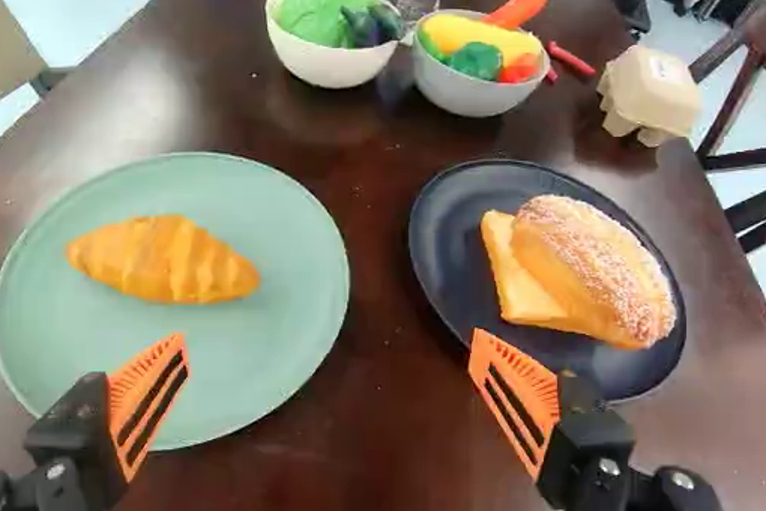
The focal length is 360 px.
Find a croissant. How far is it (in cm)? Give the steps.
Pixel: (164, 260)
Edges: (68, 260), (248, 260)
Span in pixels = 248 − 68 = 180 px
Real span ≈ 13.2 cm
Depth = focal length × real span / span in pixels = 360 × 13.2 / 180 = 26.4 cm
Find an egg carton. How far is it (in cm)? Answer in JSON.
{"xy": [649, 92], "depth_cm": 42.8}
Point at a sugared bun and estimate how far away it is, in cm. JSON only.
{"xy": [594, 272], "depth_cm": 25.6}
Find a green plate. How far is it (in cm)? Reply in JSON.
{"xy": [241, 387], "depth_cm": 24.6}
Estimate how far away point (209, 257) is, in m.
0.26
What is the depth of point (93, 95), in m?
0.40
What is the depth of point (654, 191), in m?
0.42
